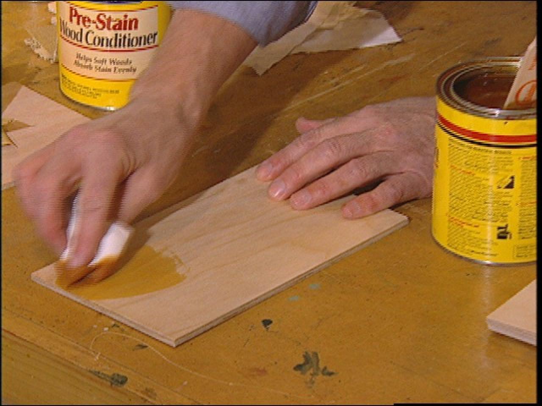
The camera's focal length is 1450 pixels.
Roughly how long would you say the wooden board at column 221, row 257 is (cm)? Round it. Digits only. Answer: 28
